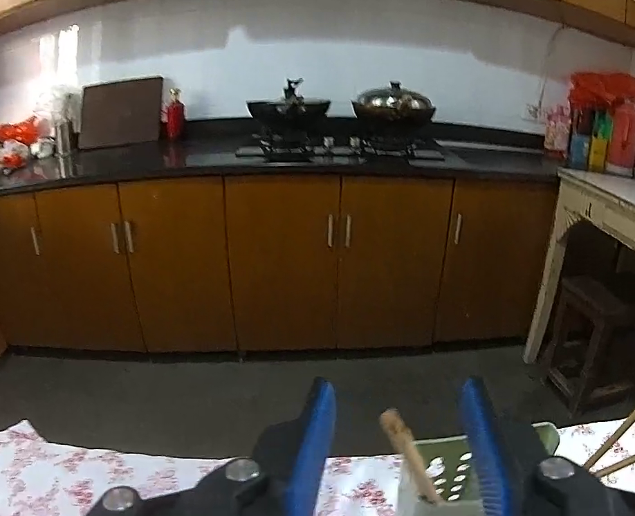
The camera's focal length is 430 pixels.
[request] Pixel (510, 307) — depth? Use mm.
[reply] About 1579 mm.
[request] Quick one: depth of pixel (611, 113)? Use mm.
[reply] About 1532 mm.
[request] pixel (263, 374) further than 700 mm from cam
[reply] Yes.
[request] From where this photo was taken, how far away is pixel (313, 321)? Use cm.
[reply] About 156.4 cm.
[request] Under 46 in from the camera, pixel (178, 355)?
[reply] No.
